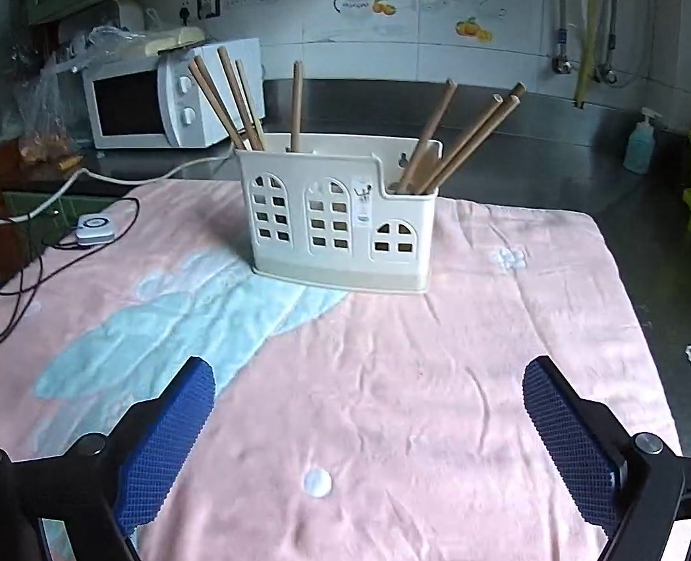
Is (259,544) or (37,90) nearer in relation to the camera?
(259,544)

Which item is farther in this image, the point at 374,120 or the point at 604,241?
the point at 374,120

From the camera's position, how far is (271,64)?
1.069 metres

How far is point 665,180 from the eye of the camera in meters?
0.723

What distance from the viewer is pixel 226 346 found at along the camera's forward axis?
356 mm

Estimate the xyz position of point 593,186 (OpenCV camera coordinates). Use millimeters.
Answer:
(497, -181, 688)

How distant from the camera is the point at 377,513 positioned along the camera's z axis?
0.227m

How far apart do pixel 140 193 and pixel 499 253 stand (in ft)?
1.987

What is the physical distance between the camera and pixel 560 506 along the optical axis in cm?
21.3

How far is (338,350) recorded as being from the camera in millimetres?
349

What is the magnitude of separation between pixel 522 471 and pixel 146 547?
258 millimetres

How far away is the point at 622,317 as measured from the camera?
1.175ft

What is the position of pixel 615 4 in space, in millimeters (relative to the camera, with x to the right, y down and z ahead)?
(683, -689, 677)

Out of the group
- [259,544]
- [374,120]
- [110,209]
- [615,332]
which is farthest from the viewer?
[374,120]

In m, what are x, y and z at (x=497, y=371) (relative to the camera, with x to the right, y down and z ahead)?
(0.126, 0.077, 0.317)

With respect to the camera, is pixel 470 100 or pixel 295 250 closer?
pixel 295 250

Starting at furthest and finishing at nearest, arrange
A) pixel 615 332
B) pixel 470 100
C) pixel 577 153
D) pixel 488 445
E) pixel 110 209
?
pixel 470 100 > pixel 577 153 > pixel 110 209 > pixel 615 332 > pixel 488 445

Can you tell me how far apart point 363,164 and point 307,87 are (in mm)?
873

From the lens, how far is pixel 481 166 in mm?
764

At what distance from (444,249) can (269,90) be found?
0.895 m

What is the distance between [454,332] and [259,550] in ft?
0.810

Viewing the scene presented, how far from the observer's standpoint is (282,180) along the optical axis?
1.211 feet

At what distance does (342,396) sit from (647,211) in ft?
2.203
